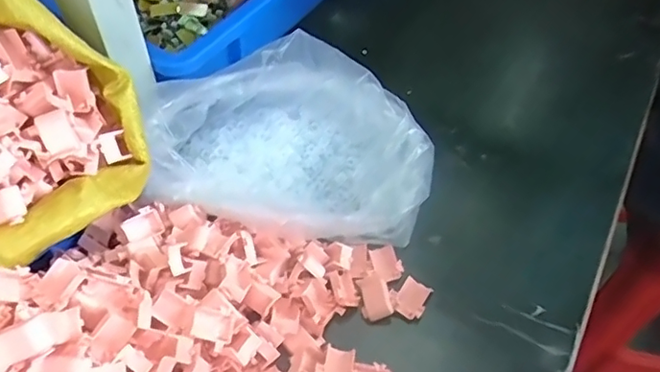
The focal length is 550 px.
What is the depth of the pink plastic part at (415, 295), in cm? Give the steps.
Opposite edges: (420, 283), (401, 315)
Real size ~ 2.9 cm
Apparent size = sqrt((420 - 401)**2 + (315 - 283)**2) = 37 px
Distance from the camera = focal length * real size / apparent size = 550 * 2.9 / 37 = 43.1 cm
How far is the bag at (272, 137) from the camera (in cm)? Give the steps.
Opposite edges: (147, 140), (431, 140)
Real size ~ 24.1 cm
Apparent size = 431 - 147 = 284 px
Distance from the camera = focal length * real size / apparent size = 550 * 24.1 / 284 = 46.7 cm
